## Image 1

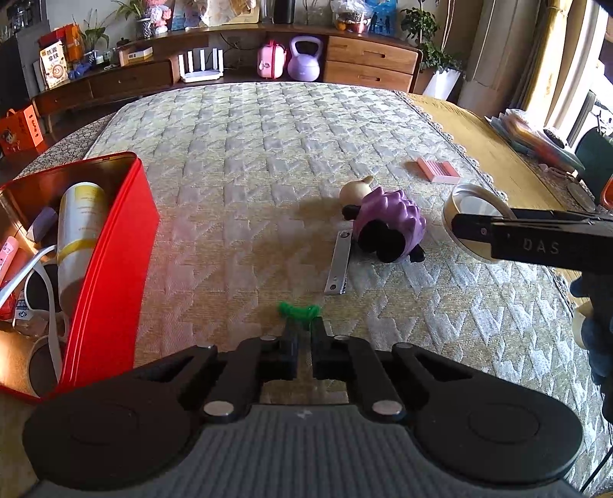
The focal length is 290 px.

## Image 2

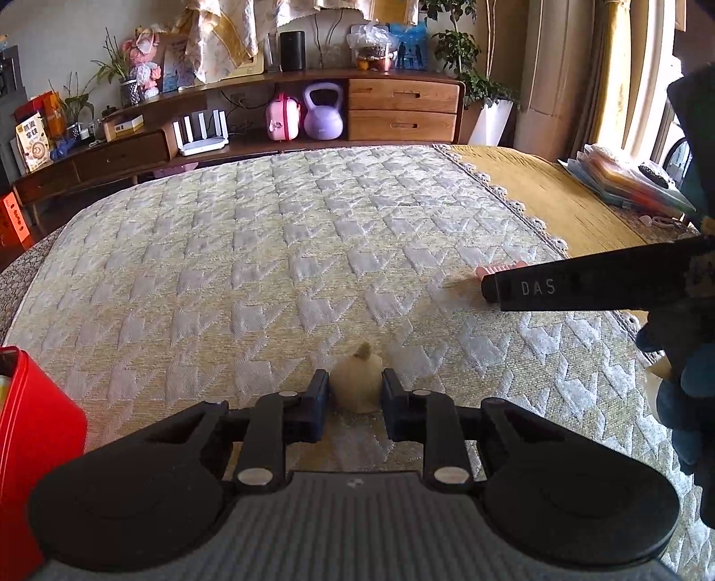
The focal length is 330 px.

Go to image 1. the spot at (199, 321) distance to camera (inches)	6.7
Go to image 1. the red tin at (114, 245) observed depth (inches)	5.4
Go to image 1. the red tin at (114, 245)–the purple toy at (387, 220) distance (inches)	6.7
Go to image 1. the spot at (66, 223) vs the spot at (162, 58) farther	spot at (162, 58)
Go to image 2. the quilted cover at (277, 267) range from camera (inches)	9.4
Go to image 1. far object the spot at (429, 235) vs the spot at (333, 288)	spot at (429, 235)
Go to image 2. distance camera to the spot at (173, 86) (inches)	49.3
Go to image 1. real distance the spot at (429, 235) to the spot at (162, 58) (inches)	65.6
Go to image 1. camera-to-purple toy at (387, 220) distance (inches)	7.2
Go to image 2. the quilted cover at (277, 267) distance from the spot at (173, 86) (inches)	66.4
